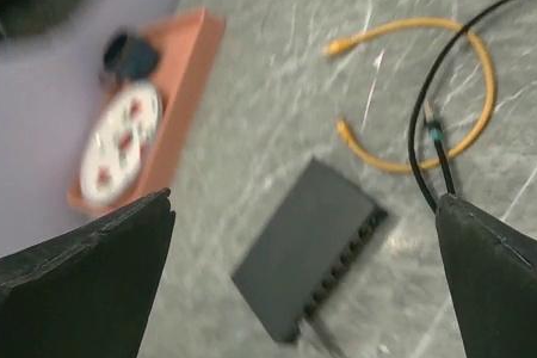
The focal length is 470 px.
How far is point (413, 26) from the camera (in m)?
0.510
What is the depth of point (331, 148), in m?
0.515
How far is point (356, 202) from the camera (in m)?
0.437
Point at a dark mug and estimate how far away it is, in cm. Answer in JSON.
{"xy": [131, 59], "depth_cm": 77.1}
